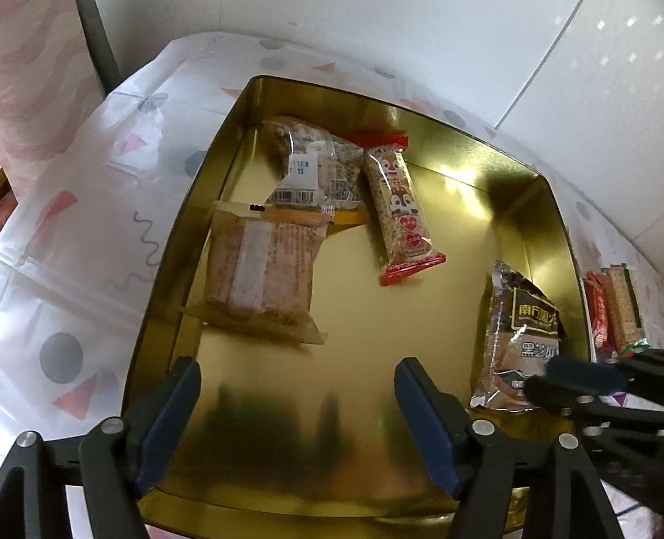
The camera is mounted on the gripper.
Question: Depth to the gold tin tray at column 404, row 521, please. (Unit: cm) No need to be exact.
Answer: about 15 cm

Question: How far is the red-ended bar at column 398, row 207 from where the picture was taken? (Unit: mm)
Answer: about 213 mm

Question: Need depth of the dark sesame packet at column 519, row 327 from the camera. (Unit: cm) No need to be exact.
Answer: about 19 cm

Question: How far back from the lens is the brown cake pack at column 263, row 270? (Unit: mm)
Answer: about 166 mm

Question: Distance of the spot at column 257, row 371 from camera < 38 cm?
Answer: yes

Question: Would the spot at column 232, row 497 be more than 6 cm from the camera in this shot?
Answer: yes

